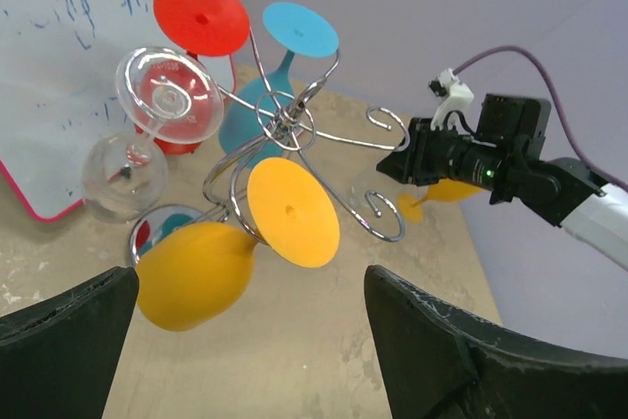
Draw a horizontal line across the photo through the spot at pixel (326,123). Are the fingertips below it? Yes.
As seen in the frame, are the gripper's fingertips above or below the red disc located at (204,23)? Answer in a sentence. The gripper's fingertips appear below the red disc located at (204,23) in the frame.
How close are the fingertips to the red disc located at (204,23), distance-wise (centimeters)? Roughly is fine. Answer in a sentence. Measured at the fingertips, my distance to the red disc located at (204,23) is 23 centimeters.
